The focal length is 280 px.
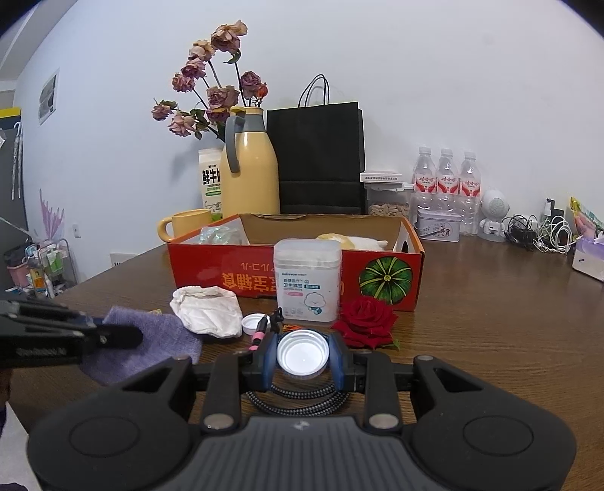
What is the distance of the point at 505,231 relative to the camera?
61.5cm

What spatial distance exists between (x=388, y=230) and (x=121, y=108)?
4.035 feet

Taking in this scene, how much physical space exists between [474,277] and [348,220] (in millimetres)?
245

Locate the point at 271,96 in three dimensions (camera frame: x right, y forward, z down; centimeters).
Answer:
(-9.4, 72.6, -53.3)

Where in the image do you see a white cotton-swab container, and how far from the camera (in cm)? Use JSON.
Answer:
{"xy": [308, 279], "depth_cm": 26.5}

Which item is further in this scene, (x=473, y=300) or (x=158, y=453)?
(x=473, y=300)

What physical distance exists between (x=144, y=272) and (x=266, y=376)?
463mm

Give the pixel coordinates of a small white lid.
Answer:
[253, 323]

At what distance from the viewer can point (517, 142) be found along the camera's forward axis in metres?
0.545

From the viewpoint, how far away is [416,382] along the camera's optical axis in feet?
0.270

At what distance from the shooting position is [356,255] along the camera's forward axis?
11.45 inches

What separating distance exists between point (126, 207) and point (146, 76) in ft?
1.958

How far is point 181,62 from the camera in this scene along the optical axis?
75.3 cm

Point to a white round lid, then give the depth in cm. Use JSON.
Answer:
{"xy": [302, 355], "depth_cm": 12.3}

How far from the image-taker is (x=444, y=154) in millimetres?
620

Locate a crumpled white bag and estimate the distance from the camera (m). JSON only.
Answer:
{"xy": [207, 309], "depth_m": 0.272}

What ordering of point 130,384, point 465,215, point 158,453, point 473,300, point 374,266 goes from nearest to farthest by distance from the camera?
point 158,453
point 130,384
point 374,266
point 473,300
point 465,215

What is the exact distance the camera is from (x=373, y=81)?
2.050 feet

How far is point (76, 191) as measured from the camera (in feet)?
3.818

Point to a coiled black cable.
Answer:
(303, 411)

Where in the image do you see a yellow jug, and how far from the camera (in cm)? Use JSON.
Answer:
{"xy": [248, 170], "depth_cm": 56.9}

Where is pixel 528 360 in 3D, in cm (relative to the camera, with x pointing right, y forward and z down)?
(21.7, 19.4, 8.5)

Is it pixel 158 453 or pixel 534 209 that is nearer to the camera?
pixel 158 453
